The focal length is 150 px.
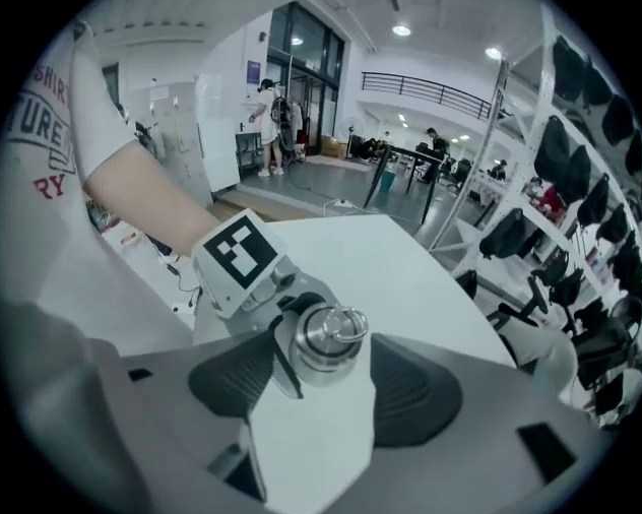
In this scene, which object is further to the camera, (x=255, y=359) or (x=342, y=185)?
(x=342, y=185)

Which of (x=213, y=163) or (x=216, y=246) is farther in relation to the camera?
(x=213, y=163)

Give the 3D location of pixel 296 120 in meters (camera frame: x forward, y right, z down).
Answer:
(2.549, -0.529, -2.858)

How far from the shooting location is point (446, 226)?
100.1 cm

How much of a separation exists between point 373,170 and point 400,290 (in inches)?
156.34

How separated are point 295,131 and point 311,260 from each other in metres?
3.647

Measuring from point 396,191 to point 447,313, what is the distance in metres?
2.660

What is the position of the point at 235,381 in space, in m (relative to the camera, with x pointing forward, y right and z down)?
(0.054, -0.040, 0.058)

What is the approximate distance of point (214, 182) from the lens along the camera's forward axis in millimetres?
1893

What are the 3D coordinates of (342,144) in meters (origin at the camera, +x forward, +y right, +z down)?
(3.907, 0.636, -3.330)

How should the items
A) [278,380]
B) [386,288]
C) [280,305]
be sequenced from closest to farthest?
[278,380]
[280,305]
[386,288]

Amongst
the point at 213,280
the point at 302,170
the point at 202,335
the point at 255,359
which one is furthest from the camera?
the point at 302,170

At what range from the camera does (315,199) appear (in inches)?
71.17

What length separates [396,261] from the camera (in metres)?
0.371

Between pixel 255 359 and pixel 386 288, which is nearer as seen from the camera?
pixel 255 359

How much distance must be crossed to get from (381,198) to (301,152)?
2.373m

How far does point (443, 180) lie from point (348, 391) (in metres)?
5.481

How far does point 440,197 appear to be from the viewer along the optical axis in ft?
8.572

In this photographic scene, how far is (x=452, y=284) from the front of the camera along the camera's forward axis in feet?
1.063

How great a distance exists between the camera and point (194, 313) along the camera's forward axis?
22.7cm

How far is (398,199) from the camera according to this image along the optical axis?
210.4cm

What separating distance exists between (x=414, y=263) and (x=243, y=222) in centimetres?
40.7

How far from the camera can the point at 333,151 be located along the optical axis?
4.111m
